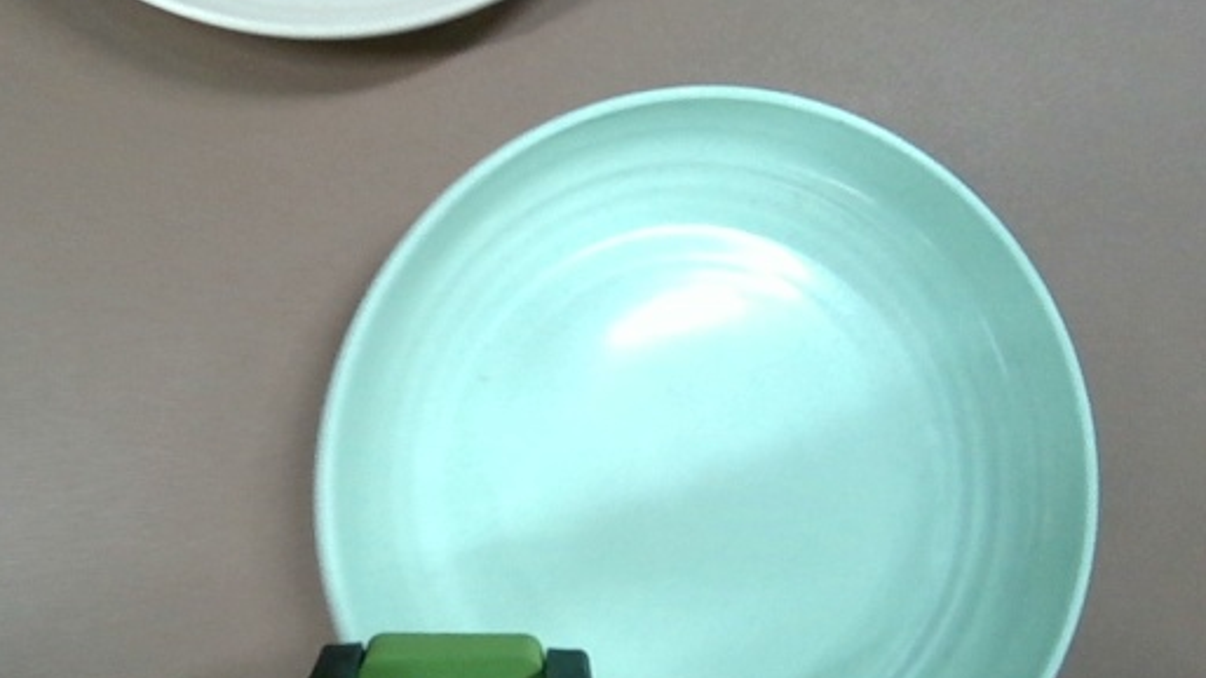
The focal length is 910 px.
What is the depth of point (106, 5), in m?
0.236
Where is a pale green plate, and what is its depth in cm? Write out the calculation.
Position in the image: (707, 402)
Endpoints: (379, 276), (1083, 594)
Size in pixels = sqrt((1083 - 379)**2 + (594 - 276)**2) = 772 px
Real size ~ 19.4 cm
Depth = focal length * real size / size in pixels = 910 * 19.4 / 772 = 22.9 cm
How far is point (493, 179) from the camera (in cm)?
22.0
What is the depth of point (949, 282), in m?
0.243
